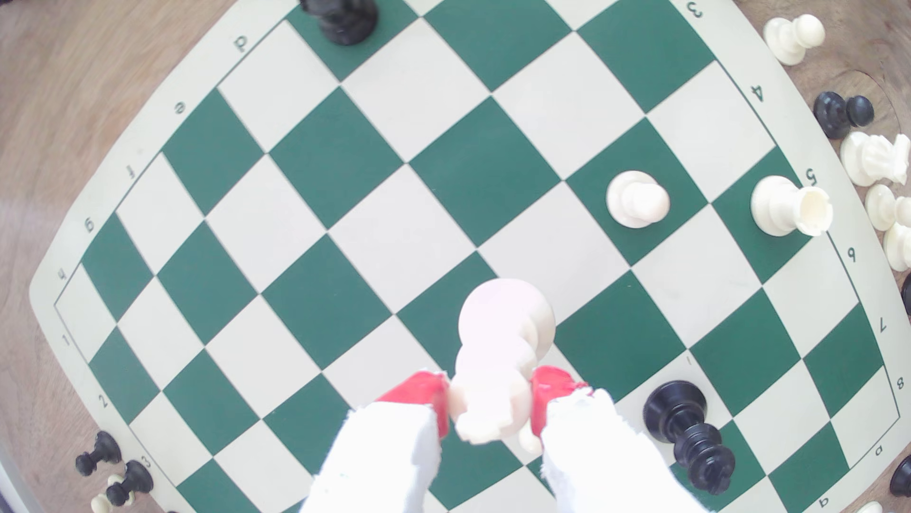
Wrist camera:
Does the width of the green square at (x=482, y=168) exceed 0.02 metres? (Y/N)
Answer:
Y.
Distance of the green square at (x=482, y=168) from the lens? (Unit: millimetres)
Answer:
Around 195 millimetres.
